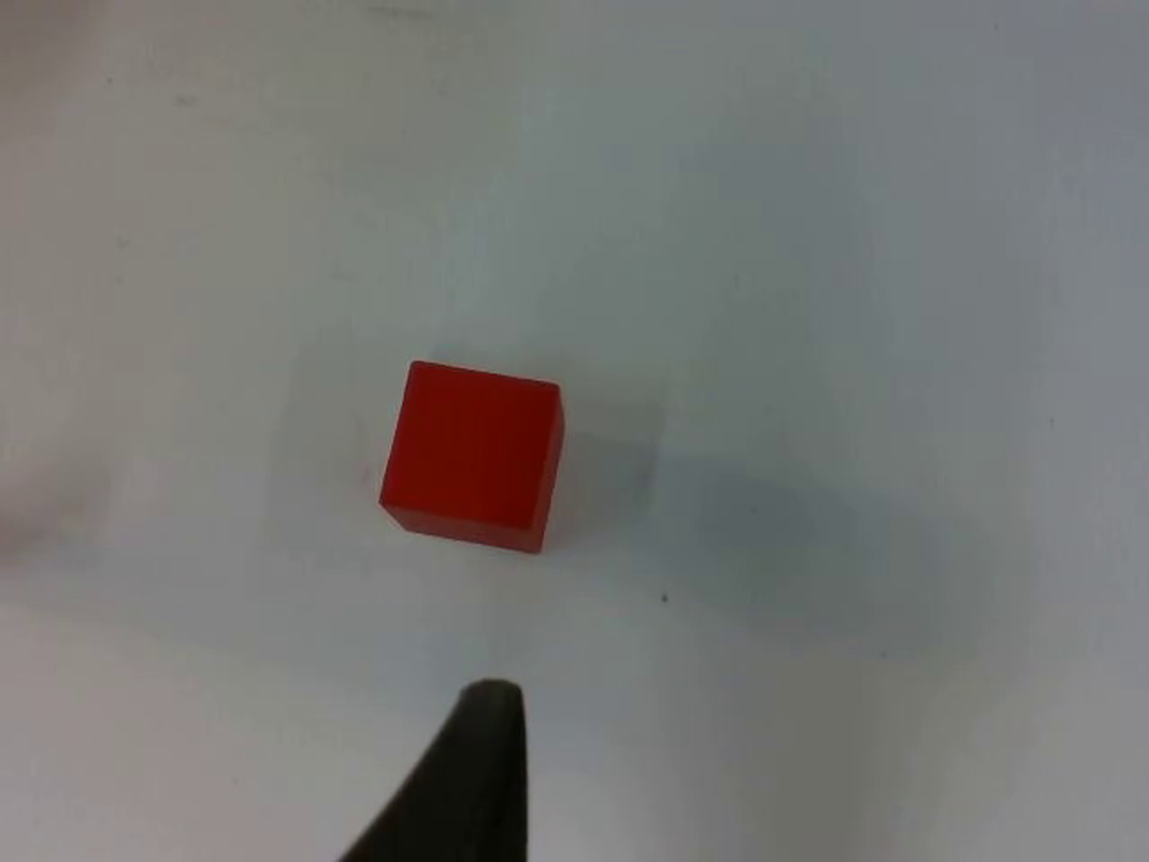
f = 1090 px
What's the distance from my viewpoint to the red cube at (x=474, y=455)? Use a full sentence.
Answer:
Relative to the camera, the red cube at (x=474, y=455) sits at a depth of 335 mm.
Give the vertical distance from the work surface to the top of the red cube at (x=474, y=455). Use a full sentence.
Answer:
Measured up from the work surface, the highest point of the red cube at (x=474, y=455) is at 51 mm.
